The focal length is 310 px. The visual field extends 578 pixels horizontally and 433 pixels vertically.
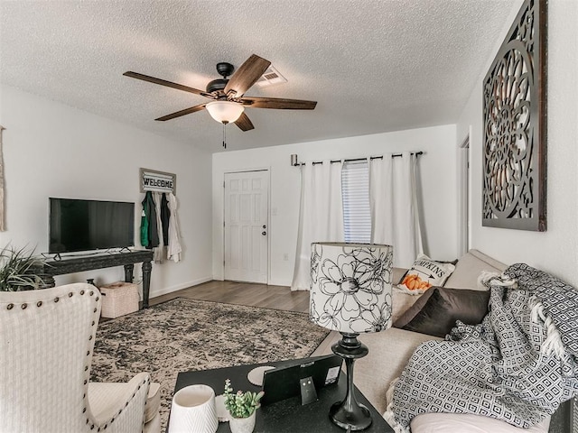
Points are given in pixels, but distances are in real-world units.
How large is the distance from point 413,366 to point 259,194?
4.47 metres

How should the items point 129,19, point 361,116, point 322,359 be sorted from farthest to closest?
point 361,116 > point 129,19 > point 322,359

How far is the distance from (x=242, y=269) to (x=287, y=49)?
4053 millimetres

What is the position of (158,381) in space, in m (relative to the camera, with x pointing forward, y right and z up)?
(2.14, -0.91, -1.15)

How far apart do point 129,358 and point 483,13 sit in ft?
11.4

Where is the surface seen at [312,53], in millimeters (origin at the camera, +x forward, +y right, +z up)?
(2303, 180, 1229)

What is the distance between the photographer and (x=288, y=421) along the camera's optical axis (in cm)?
93

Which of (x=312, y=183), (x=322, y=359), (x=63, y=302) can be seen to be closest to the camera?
(x=63, y=302)

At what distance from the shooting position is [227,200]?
569 centimetres

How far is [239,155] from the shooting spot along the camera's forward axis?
558 centimetres

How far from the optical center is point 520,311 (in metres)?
1.06

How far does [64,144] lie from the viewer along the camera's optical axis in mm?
3357

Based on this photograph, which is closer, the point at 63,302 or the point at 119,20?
the point at 63,302

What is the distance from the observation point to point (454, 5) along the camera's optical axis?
1802 millimetres

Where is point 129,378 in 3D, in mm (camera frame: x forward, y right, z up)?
(2178, -1137, -1156)

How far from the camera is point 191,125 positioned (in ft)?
13.4

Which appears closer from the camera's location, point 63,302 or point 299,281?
point 63,302

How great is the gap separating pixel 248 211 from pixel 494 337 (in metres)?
4.65

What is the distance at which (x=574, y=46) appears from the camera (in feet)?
3.48

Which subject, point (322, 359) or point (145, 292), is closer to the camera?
point (322, 359)

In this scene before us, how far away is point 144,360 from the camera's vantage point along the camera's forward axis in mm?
2430

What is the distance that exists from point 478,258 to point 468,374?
4.49ft

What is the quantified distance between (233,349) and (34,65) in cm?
286
